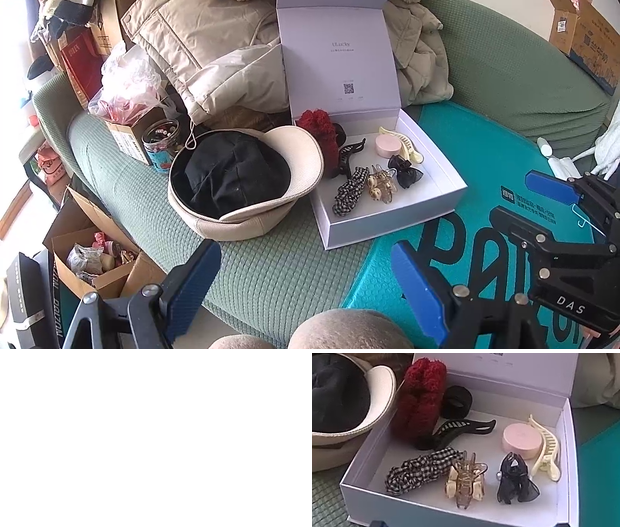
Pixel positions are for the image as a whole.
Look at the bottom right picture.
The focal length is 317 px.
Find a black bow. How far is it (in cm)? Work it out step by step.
Position in the image: (514, 482)
Opposite edges: (518, 455), (518, 501)
Size in pixels = 501 - 455 = 46 px
Actual size ≈ 5.5 cm
Depth = focal length × actual size / size in pixels = 317 × 5.5 / 46 = 37.9 cm
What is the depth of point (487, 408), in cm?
45.5
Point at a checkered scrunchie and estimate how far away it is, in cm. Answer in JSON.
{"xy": [422, 471], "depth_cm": 33.6}
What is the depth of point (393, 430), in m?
0.381
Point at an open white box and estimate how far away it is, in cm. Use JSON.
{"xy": [430, 523], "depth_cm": 28.2}
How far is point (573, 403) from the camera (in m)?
0.509
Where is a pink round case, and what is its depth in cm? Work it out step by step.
Position in the image: (521, 440)
Opposite edges: (503, 430), (541, 450)
Size in pixels = √((541 - 503)² + (450 - 430)²) = 43 px
Actual size ≈ 5.6 cm
Depth = focal length × actual size / size in pixels = 317 × 5.6 / 43 = 41.3 cm
